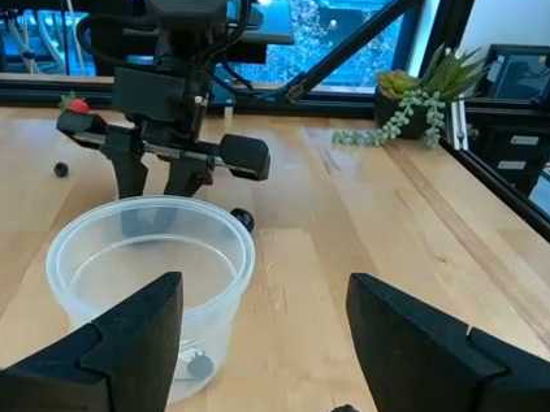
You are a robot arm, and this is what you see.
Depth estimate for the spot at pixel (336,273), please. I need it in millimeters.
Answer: 350mm.
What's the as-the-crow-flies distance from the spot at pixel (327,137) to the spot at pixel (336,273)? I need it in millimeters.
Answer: 295mm.
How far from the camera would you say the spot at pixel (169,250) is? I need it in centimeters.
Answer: 26.4cm.
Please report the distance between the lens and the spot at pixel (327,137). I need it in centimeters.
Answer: 60.2cm.
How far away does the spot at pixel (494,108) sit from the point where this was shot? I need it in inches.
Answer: 28.6in.
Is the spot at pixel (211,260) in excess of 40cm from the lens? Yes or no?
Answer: No.
